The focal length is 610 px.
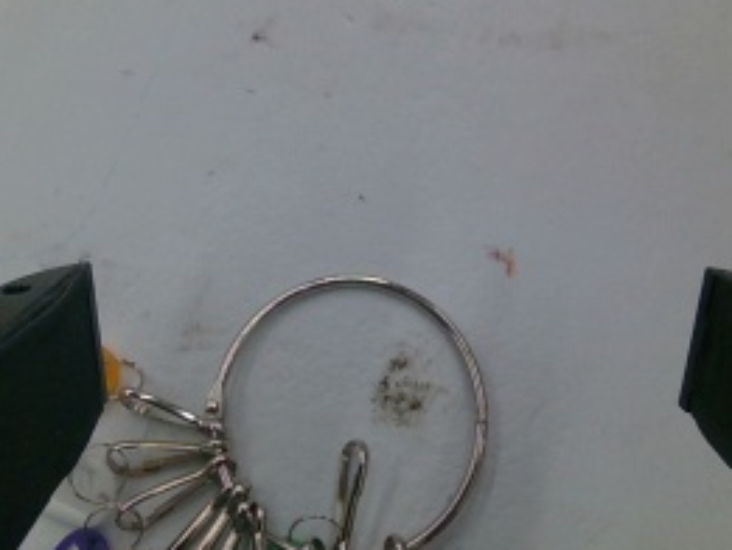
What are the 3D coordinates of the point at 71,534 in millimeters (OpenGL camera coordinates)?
(-92, -81, -187)

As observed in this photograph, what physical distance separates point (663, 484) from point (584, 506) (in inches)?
0.92

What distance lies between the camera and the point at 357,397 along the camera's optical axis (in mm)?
195

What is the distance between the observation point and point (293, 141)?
9.09 inches

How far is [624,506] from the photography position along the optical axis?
179 millimetres

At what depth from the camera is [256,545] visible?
7.13 inches

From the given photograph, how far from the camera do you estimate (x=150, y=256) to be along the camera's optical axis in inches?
8.64

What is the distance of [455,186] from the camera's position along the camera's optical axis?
0.716 feet

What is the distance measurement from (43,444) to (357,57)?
0.674 feet

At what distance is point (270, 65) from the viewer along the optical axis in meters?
0.24

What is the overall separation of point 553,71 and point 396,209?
8.1 centimetres

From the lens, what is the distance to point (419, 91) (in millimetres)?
234

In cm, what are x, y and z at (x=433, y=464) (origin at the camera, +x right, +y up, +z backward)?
(2.0, -5.7, -18.7)

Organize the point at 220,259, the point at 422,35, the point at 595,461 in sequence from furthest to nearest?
the point at 422,35
the point at 220,259
the point at 595,461

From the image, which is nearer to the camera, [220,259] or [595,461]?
[595,461]

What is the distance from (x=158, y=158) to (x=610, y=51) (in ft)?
0.58

